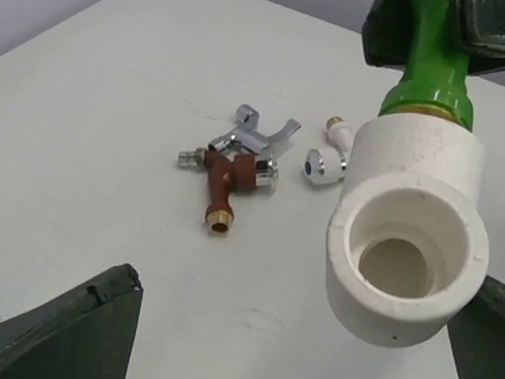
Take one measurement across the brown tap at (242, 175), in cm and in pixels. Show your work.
Physical span: about 7.1 cm
Edge pixels: (209, 190), (274, 161)
Apparent span = sqrt((274 - 209)^2 + (190 - 161)^2) = 71 px
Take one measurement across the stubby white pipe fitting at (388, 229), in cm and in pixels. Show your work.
Physical span: about 3.5 cm
Edge pixels: (327, 229), (485, 229)
Apparent span = 485 - 327 = 158 px
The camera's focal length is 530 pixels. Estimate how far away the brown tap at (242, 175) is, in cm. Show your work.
Depth = focal length * physical span / apparent span = 530 * 7.1 / 71 = 53.0 cm
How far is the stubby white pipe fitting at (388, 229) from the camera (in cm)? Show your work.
Depth = focal length * physical span / apparent span = 530 * 3.5 / 158 = 11.7 cm
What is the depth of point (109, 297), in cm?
12.4
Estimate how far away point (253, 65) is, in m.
0.70
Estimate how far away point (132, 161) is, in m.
0.56
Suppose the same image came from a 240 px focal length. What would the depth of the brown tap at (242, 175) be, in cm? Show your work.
Depth = focal length * physical span / apparent span = 240 * 7.1 / 71 = 24.0 cm
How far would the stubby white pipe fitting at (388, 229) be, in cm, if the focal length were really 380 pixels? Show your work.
Depth = focal length * physical span / apparent span = 380 * 3.5 / 158 = 8.4 cm
